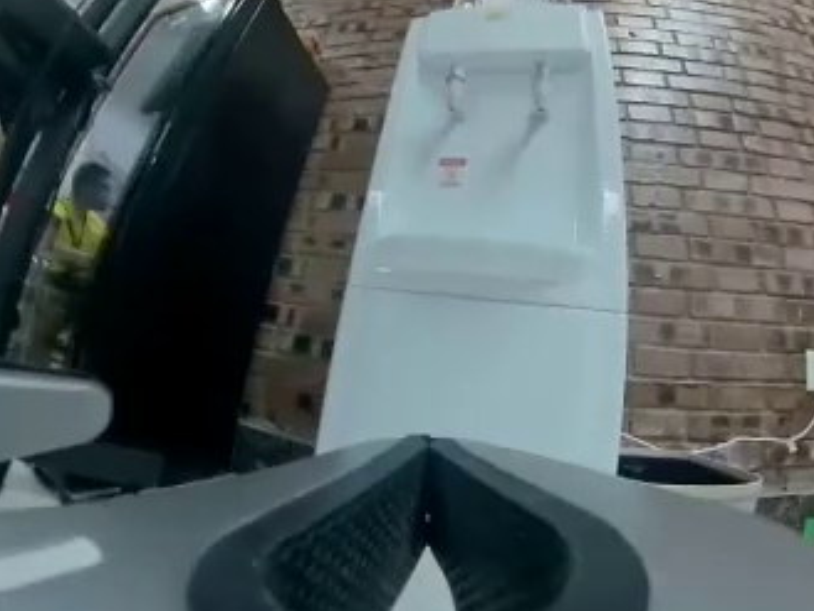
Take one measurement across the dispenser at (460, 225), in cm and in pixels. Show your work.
Actual size ≈ 29.2 cm
Edges: (359, 218), (628, 239)
Size in the image = sqrt((628 - 359)^2 + (239 - 218)^2) = 270 px
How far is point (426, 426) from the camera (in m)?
0.34
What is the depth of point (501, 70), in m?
0.47
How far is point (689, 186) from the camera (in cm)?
74.4
